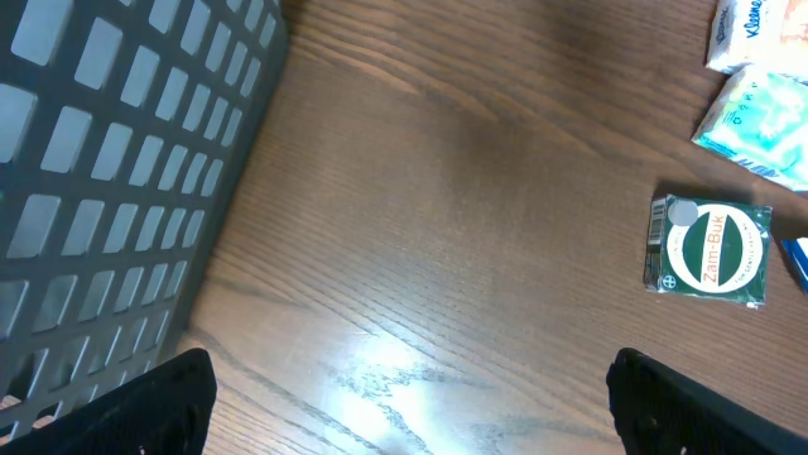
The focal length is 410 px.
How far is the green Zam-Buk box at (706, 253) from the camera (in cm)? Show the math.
True span ~ 6.0 cm
Edges: (702, 297), (713, 201)
Span in the image = sqrt((713 - 702)**2 + (297 - 201)**2) = 97 px
Depth = focal length * true span / span in the image = 410 * 6.0 / 97 = 25.4 cm
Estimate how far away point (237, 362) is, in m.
0.318
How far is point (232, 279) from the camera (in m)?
0.322
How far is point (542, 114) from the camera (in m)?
0.298
